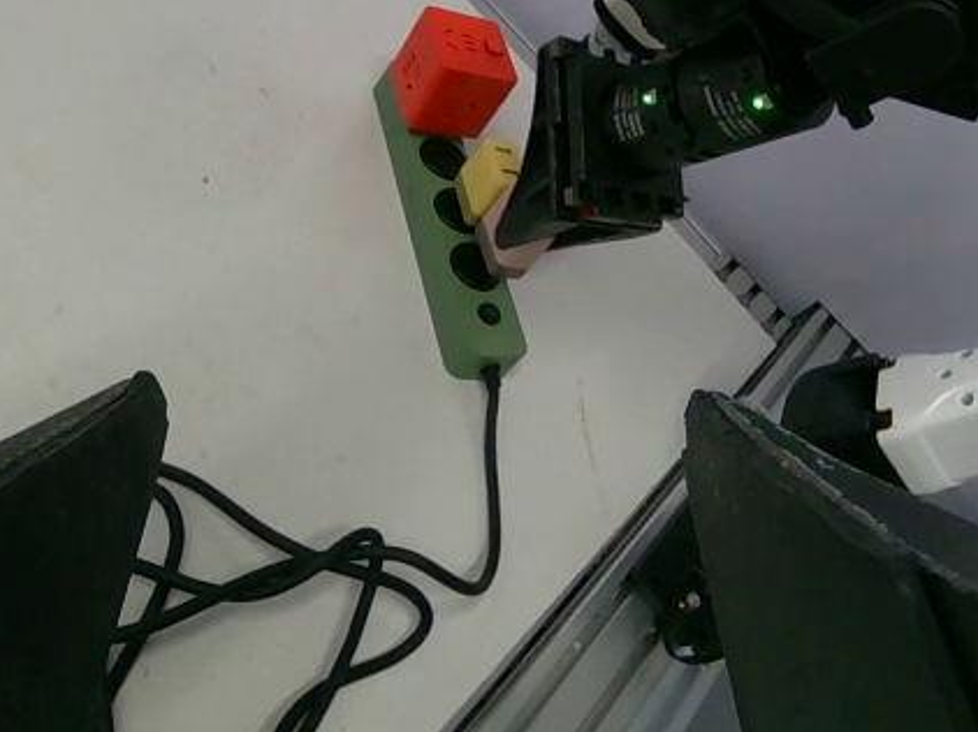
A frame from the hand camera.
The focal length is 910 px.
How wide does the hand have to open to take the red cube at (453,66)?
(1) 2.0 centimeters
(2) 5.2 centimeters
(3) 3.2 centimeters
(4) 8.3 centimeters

4

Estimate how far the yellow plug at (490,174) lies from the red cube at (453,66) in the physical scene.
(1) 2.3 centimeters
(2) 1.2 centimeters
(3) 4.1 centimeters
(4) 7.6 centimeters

4

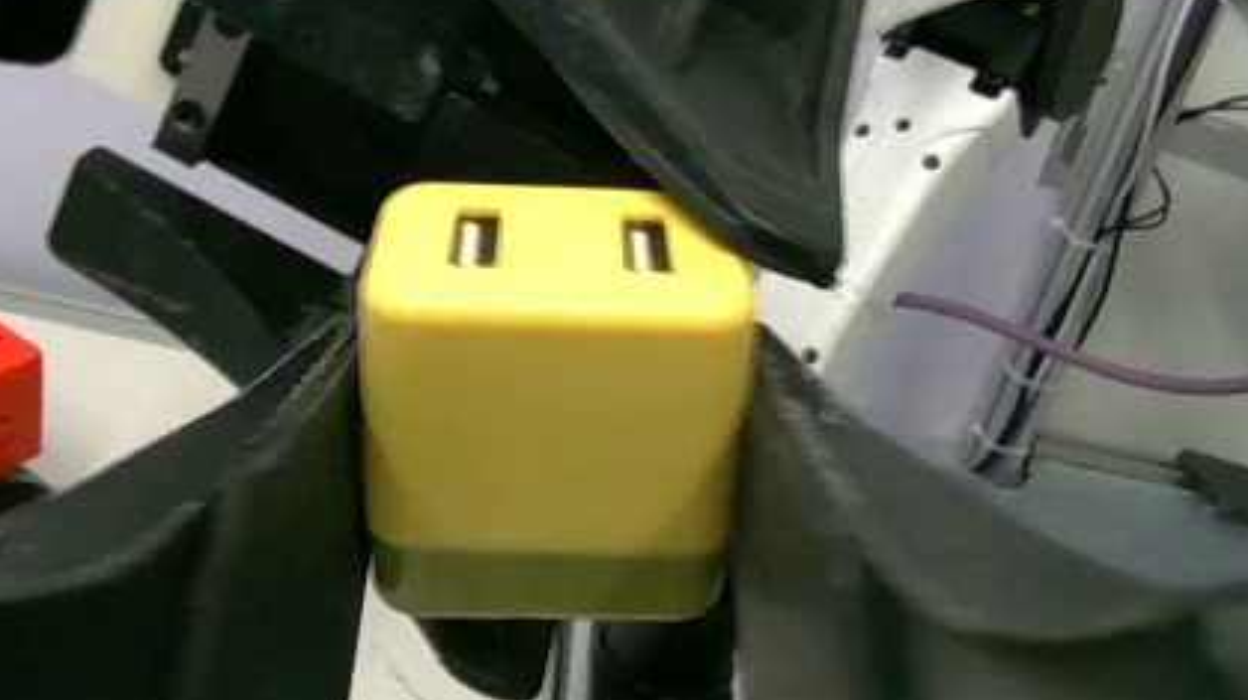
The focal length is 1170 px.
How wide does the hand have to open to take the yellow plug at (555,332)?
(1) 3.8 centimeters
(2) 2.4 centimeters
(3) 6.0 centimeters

1

